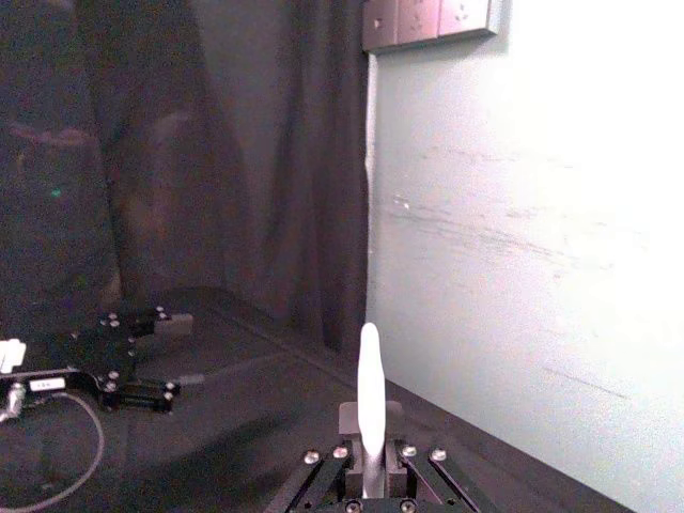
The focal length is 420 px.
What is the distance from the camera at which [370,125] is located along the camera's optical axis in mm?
891

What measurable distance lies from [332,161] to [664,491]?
78.1 centimetres

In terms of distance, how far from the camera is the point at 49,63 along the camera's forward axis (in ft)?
2.093

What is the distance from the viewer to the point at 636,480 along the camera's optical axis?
2.095 ft

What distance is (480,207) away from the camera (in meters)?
0.752

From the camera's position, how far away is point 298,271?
3.080 ft

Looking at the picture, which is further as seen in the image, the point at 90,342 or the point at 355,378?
the point at 355,378

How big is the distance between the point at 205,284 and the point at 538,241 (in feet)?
2.112

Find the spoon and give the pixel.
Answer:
(369, 369)

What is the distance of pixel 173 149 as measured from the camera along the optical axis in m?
0.776

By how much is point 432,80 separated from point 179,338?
63.2 cm

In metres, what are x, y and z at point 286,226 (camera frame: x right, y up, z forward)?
(-0.117, 0.067, 0.906)

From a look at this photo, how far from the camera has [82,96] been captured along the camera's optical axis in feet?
2.209

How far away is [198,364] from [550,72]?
670 millimetres

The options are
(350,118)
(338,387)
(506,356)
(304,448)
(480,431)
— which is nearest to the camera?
(304,448)

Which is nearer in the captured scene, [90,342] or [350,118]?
[90,342]

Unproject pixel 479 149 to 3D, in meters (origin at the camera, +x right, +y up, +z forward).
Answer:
(0.242, 0.190, 0.737)

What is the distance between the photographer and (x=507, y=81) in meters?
0.684
